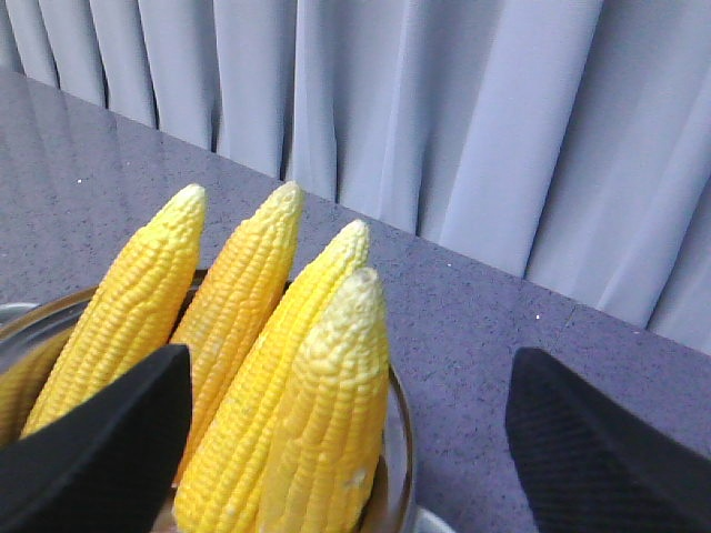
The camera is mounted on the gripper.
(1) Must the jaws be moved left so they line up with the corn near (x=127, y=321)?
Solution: Yes.
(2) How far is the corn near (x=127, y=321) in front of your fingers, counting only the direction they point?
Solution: About 6.1 in.
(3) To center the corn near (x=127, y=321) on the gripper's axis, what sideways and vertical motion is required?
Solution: Left by 4.6 in, then down by 2.6 in.
